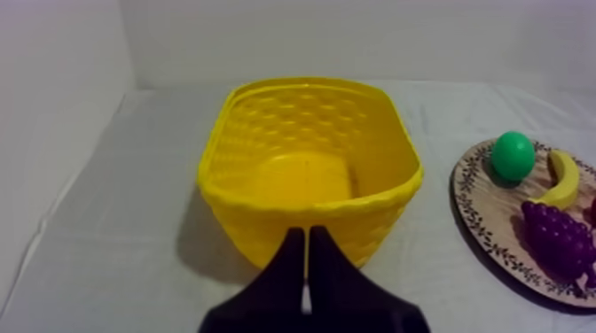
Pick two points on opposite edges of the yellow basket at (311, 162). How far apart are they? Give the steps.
Real size ≈ 18.5 cm
Opposite edges: (198, 173), (422, 171)
Size in pixels = √((422 - 198)² + (173 - 171)²) = 224 px
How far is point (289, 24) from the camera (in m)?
0.62
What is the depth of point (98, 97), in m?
0.53
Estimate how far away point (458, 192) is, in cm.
39.8
